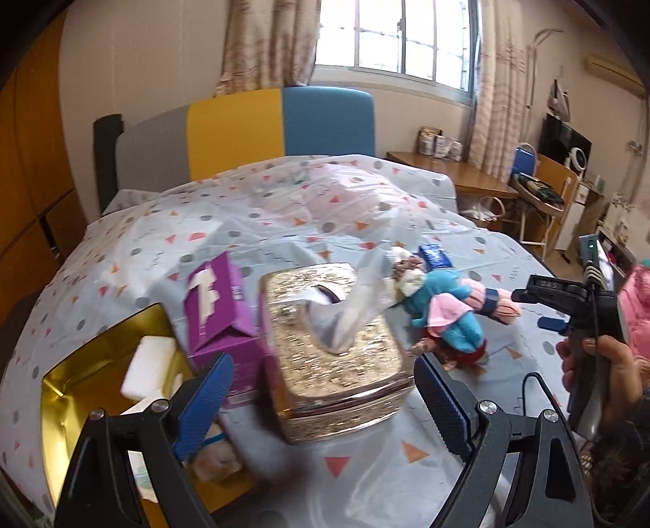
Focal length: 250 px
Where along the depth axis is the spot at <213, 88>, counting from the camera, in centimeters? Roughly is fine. 80 cm
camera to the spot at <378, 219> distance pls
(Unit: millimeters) 518 mm
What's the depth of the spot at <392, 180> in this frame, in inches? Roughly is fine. 30 in
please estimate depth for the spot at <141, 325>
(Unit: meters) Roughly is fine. 0.29 m
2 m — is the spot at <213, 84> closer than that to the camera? yes
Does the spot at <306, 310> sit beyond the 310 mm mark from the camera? no
